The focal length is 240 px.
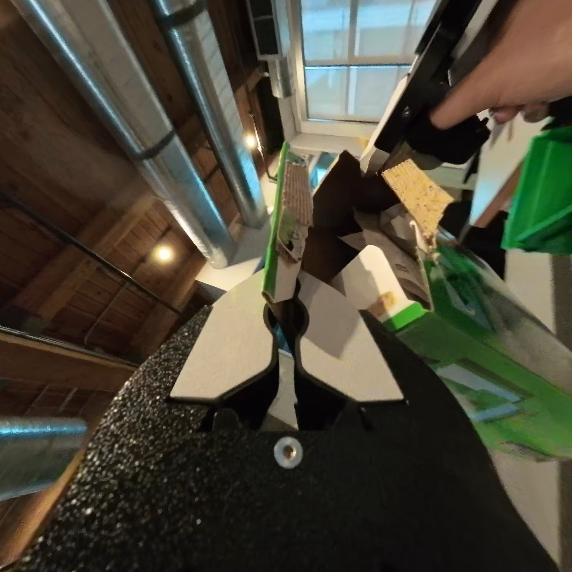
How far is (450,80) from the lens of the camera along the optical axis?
0.146m

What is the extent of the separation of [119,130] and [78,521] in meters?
2.364

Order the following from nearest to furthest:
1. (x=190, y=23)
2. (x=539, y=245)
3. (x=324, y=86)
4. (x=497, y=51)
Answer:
(x=497, y=51), (x=539, y=245), (x=190, y=23), (x=324, y=86)

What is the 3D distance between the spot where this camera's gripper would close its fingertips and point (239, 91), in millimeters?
3769

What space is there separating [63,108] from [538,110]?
2738 mm

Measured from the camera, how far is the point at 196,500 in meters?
0.043

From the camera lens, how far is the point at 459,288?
5.02 inches

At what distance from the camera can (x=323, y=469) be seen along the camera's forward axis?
47mm

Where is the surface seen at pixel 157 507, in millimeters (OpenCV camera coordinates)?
(-23, 39, 42)

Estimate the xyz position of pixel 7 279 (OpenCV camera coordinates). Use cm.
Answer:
(-209.8, -5.1, 180.8)

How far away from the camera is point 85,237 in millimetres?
2099

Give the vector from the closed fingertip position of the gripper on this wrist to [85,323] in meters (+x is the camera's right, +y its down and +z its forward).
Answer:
(-2.015, 0.392, 2.273)

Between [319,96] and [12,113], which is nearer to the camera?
[12,113]

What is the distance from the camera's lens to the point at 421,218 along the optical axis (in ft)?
0.410

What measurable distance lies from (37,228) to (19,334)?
81.4cm

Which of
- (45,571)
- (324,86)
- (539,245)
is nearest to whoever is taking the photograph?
(45,571)

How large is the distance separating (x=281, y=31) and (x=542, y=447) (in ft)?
12.386

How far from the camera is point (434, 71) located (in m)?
0.129

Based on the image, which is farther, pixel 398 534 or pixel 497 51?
pixel 497 51

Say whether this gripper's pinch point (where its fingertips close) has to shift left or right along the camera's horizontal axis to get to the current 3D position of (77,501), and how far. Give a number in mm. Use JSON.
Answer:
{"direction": "left", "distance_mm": 40}

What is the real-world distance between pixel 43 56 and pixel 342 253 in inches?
105.24

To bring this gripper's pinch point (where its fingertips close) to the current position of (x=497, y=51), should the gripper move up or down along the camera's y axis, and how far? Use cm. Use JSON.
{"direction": "up", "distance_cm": 10.5}

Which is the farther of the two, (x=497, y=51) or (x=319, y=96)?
(x=319, y=96)

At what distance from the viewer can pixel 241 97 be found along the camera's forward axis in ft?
10.050

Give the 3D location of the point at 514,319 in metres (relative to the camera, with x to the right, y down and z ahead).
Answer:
(0.150, 0.022, 0.157)

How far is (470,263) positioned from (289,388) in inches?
152.35

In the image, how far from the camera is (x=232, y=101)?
2364 mm
